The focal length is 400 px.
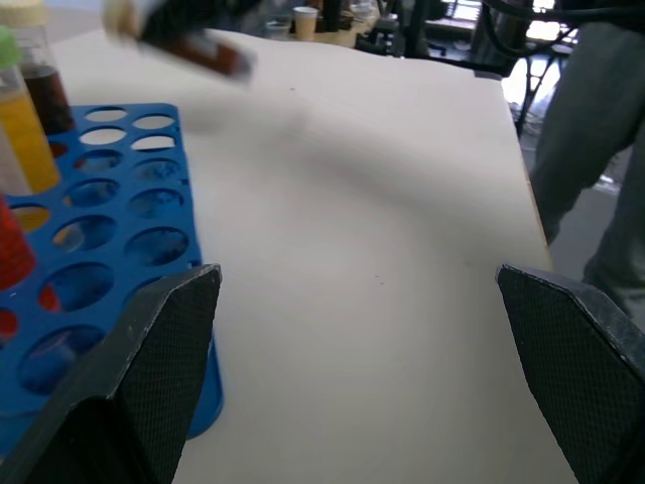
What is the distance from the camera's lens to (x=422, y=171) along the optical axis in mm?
340

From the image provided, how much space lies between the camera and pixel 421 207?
0.30 metres

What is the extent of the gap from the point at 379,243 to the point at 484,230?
0.268 ft

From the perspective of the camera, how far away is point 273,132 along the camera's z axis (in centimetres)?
37.3

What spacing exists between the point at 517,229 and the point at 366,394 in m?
0.18

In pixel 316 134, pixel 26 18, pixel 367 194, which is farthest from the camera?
pixel 316 134

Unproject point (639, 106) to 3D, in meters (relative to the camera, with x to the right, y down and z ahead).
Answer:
(0.618, -0.265, 0.758)

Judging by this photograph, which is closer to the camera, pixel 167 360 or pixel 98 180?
pixel 167 360

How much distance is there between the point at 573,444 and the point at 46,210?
0.23 m

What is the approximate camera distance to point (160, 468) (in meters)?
0.07

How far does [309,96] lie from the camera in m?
0.45

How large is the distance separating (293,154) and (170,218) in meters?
0.17

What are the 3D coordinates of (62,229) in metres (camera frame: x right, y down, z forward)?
(-0.124, -0.006, 0.190)

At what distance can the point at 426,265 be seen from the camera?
0.25 meters

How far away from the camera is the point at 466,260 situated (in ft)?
0.84

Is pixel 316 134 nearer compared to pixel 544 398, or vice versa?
pixel 544 398

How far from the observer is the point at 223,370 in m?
0.18

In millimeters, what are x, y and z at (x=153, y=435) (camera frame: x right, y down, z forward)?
(-27, 32, 64)

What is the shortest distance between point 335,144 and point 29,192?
0.24m

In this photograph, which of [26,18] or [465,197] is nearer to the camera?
[26,18]

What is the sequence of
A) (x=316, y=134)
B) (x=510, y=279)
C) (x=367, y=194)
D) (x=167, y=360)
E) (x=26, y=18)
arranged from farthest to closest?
1. (x=316, y=134)
2. (x=367, y=194)
3. (x=26, y=18)
4. (x=510, y=279)
5. (x=167, y=360)

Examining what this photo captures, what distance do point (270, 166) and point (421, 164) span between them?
13.2 centimetres

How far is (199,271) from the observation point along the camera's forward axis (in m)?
0.09
